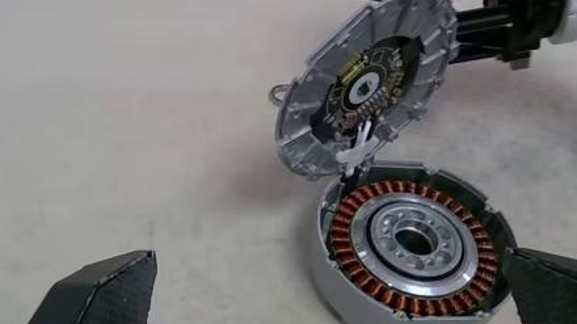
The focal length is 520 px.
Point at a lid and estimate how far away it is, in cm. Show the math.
Position in the image: (370, 80)
Edge pixels: (284, 162), (452, 5)
Size in pixels = √((452 − 284)² + (162 − 5)²) = 230 px
Actual size ≈ 8.3 cm
Depth = focal length × actual size / size in pixels = 520 × 8.3 / 230 = 18.8 cm
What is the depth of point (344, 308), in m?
0.22
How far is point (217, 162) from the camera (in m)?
0.28
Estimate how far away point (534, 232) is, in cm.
27.4
